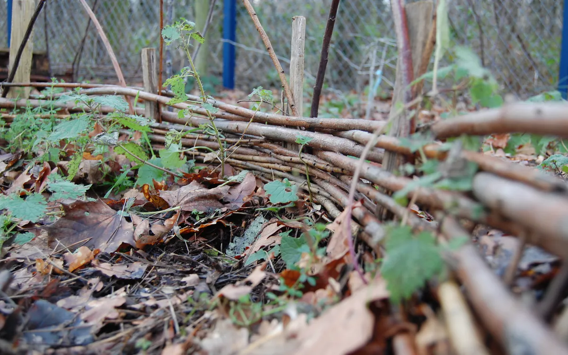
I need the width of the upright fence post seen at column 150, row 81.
~4 cm
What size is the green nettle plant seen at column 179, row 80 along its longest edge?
~36 cm
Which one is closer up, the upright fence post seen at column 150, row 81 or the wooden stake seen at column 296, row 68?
the wooden stake
